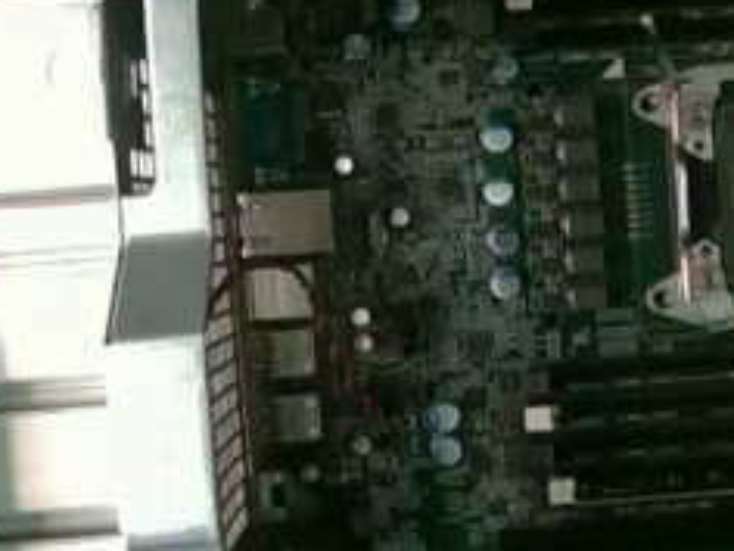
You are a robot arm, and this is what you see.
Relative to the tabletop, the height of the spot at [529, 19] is 1.9 centimetres.
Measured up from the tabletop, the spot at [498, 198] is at 2.2 centimetres.
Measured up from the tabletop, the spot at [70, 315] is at 0.0 centimetres.
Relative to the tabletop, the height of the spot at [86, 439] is 0.0 centimetres.
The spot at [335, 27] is 1.6 centimetres above the tabletop.
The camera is 36.8 centimetres above the tabletop.
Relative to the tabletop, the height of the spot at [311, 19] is 1.6 centimetres.
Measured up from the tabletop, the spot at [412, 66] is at 1.6 centimetres.
